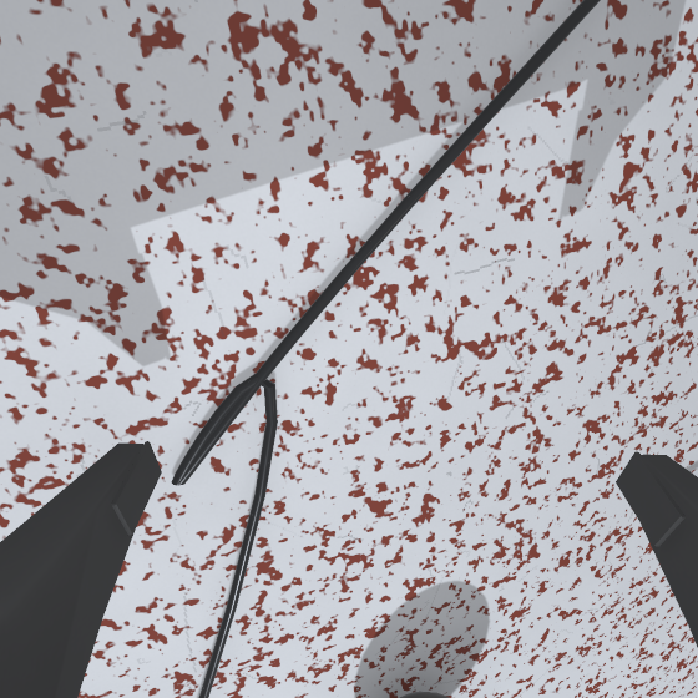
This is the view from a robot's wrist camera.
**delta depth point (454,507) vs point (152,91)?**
In this image, point (454,507) is behind point (152,91) by roughly 0.062 m.

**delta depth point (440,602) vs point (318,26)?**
In this image, point (440,602) is behind point (318,26) by roughly 0.072 m.

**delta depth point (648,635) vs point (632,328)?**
In this image, point (648,635) is behind point (632,328) by roughly 0.072 m.

